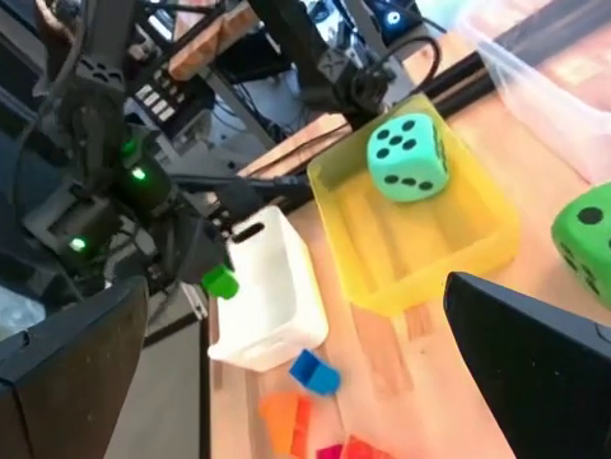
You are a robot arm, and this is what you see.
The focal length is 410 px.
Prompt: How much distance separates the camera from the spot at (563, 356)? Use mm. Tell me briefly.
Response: The spot at (563, 356) has a depth from the camera of 75 mm.

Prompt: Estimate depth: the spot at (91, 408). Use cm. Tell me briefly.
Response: From where the picture was taken, the spot at (91, 408) is about 7.5 cm away.

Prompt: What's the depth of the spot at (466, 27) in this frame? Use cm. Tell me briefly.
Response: The spot at (466, 27) lies at roughly 46.3 cm from the camera.

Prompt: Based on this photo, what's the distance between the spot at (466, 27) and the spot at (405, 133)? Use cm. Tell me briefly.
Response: The 3D distance between the spot at (466, 27) and the spot at (405, 133) comes to 12.6 cm.

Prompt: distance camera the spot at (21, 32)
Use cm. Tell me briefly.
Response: Seen from the camera, the spot at (21, 32) lies at a depth of 326.3 cm.

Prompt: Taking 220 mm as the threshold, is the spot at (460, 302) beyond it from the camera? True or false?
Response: false

